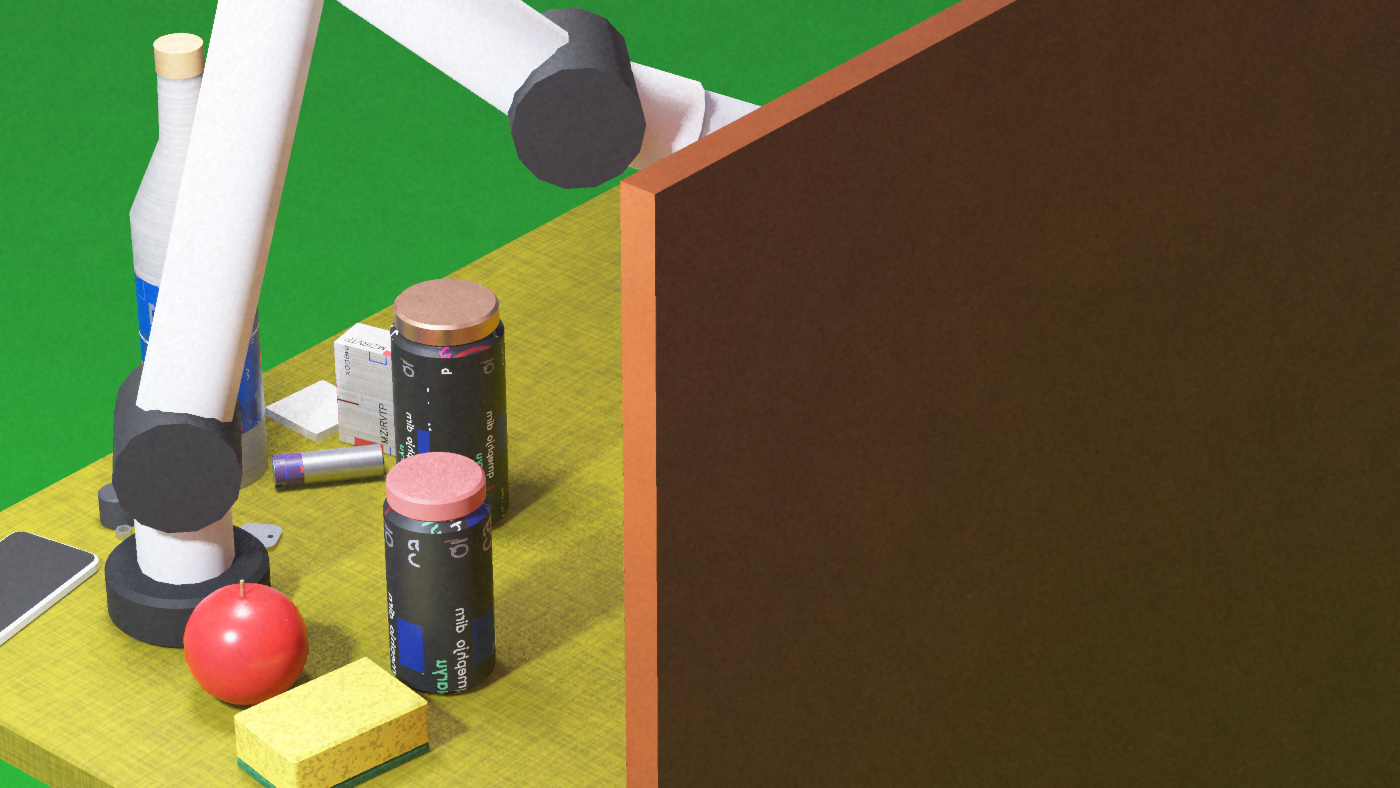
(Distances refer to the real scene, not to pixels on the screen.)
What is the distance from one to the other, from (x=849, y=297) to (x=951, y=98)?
4.31 inches

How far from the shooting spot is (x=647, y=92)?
2138 millimetres

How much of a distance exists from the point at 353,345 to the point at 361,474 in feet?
0.275

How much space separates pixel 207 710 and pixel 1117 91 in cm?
66.6

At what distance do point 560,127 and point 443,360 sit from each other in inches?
9.74

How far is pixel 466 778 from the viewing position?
7.073 ft

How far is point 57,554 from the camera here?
2347 mm

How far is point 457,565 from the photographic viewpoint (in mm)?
2180

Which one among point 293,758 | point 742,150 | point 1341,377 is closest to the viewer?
point 742,150

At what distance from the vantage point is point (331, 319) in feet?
13.106

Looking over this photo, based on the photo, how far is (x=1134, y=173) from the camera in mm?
1986

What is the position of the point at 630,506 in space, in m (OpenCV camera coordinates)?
(-0.032, 0.052, 1.749)

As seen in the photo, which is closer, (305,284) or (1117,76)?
(1117,76)

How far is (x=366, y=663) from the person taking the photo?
2.192 metres

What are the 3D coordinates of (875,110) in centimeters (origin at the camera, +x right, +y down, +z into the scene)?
(8.2, -13.3, 177.3)

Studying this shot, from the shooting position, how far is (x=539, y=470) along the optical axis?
2.452 metres

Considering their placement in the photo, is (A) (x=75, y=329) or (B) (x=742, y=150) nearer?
(B) (x=742, y=150)
